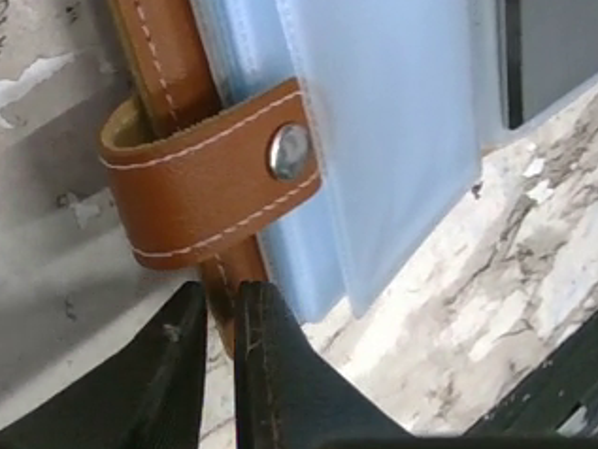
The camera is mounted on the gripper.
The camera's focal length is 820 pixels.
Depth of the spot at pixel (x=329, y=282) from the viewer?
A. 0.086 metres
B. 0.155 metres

B. 0.155 metres

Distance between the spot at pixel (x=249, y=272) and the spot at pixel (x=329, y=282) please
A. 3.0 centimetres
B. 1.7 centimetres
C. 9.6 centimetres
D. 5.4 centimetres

B. 1.7 centimetres

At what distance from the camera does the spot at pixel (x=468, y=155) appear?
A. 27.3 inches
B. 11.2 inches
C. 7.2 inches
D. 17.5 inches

C. 7.2 inches

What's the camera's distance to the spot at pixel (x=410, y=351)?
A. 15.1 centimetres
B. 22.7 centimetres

B. 22.7 centimetres

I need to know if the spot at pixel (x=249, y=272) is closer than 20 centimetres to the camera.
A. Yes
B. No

A. Yes

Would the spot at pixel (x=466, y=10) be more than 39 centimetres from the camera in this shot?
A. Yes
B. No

B. No

